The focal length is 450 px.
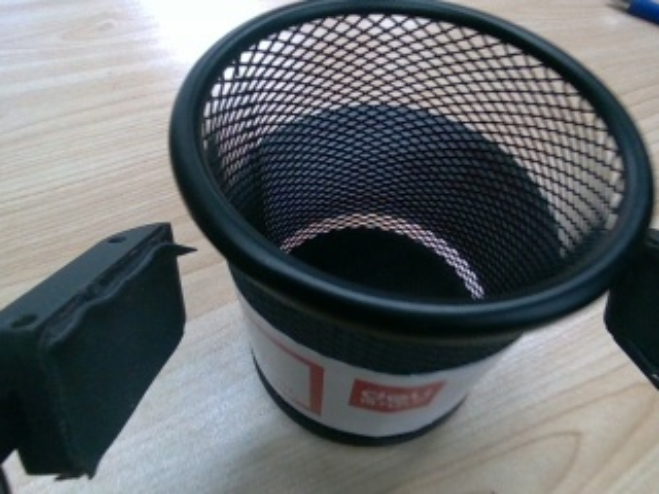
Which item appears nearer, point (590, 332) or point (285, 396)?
point (285, 396)

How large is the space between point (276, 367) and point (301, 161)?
2.39 inches

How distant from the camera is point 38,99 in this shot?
23.5 centimetres

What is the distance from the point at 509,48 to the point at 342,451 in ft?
0.425

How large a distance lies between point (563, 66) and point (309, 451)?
0.133 m

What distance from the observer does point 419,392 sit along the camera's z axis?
9.9cm

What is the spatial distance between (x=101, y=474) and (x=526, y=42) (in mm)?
173

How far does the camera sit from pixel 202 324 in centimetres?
16.9

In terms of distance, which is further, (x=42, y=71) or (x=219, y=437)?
(x=42, y=71)

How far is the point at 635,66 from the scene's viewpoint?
27.2cm

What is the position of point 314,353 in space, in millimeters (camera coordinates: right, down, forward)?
(-3, 22, 92)

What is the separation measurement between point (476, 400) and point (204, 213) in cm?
12.5

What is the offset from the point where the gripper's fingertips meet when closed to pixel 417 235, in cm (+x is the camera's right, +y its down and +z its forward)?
(1.3, -0.6, 5.4)

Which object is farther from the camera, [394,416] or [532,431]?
[532,431]

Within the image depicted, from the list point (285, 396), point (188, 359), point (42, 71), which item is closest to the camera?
point (285, 396)

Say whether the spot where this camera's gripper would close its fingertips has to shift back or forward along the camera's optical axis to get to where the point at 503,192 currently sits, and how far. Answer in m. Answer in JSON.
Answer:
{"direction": "forward", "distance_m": 0.019}

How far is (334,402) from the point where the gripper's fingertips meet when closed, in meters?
0.041

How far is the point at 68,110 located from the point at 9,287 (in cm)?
10.0

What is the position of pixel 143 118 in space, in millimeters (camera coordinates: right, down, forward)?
(-92, -64, 229)

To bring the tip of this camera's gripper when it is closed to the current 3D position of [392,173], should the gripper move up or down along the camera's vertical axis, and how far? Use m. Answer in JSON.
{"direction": "up", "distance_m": 0.027}

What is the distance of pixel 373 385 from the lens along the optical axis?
0.096 meters

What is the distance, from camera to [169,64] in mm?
254

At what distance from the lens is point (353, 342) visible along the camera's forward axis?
0.072 m

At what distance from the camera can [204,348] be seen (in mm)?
164

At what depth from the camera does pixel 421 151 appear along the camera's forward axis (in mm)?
141

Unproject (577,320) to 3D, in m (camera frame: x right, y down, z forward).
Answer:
(0.100, 0.029, 0.171)

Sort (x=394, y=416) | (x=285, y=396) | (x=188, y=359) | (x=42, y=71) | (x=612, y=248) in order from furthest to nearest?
1. (x=42, y=71)
2. (x=188, y=359)
3. (x=285, y=396)
4. (x=394, y=416)
5. (x=612, y=248)
